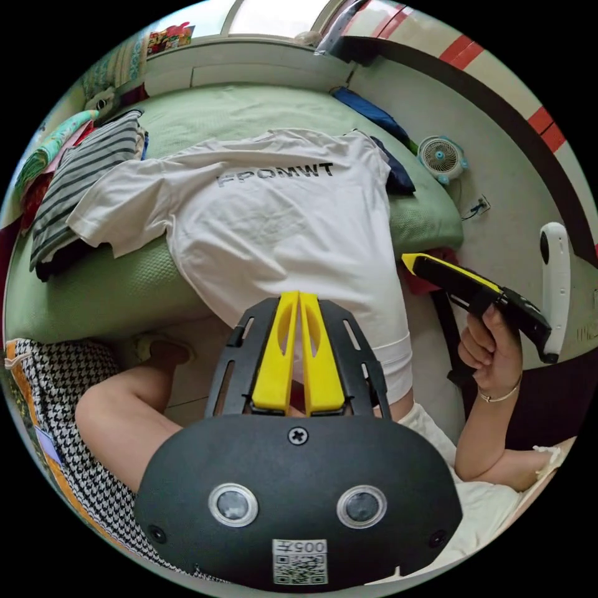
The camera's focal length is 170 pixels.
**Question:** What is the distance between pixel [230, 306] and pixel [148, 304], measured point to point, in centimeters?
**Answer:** 15.4cm

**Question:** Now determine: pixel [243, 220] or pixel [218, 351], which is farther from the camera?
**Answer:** Pixel [218, 351]

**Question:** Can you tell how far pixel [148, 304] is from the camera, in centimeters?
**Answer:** 23.1cm

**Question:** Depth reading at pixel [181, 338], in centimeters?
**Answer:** 60.2cm

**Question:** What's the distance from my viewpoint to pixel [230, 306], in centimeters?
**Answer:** 26.5cm

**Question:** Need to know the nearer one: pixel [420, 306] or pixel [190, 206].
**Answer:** Pixel [190, 206]

